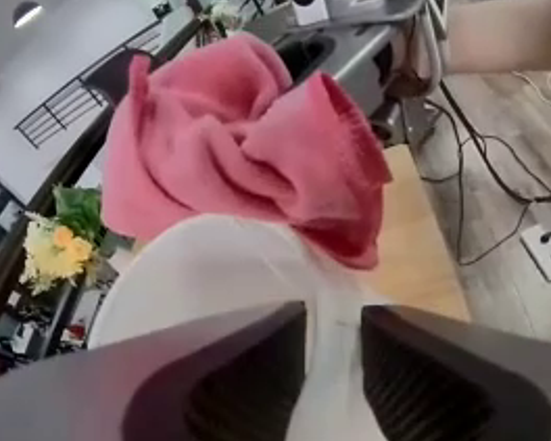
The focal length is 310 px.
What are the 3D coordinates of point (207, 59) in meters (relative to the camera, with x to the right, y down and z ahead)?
(-0.031, -0.067, 0.121)

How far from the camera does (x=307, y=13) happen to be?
0.162 meters

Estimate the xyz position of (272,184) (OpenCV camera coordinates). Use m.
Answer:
(-0.001, -0.011, 0.102)

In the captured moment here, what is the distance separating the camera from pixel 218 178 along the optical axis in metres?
0.106

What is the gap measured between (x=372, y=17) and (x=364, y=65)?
1.50 inches

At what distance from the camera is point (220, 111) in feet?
0.401

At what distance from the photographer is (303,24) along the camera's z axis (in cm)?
16.8

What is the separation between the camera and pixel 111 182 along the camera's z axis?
0.379 feet

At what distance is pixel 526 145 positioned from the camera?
122.1 cm

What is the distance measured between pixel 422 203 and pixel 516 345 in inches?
19.67

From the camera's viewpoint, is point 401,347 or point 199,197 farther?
point 199,197

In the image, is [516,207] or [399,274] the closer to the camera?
[399,274]

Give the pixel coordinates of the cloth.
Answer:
(241, 141)

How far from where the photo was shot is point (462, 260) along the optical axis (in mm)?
1152

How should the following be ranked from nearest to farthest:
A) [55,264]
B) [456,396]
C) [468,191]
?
[456,396], [55,264], [468,191]

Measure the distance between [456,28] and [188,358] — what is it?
0.277m

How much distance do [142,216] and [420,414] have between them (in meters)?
0.112

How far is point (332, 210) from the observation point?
0.333ft
